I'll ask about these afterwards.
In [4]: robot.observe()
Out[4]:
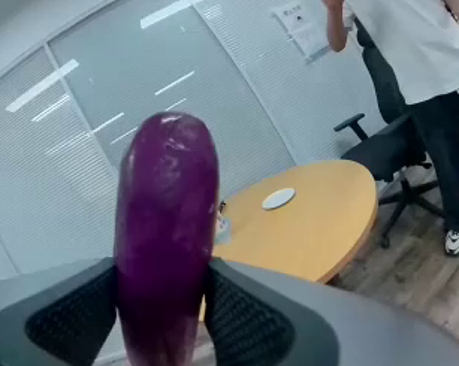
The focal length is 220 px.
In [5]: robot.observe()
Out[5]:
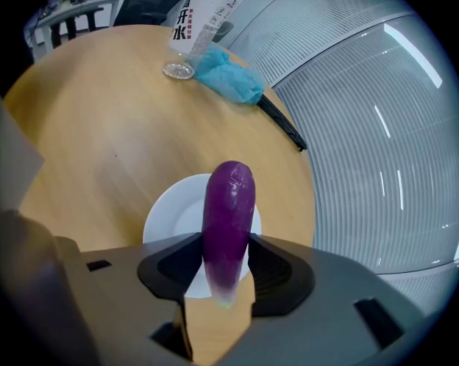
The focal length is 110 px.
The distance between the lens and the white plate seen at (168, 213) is 4.4 inches.
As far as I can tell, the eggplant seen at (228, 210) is 3.3 inches from the camera.
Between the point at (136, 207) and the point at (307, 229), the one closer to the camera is the point at (136, 207).
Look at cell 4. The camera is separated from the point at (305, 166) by 48.6 inches.
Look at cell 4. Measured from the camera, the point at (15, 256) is 47.1 inches away.
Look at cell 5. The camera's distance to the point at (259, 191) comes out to 8.5 inches.
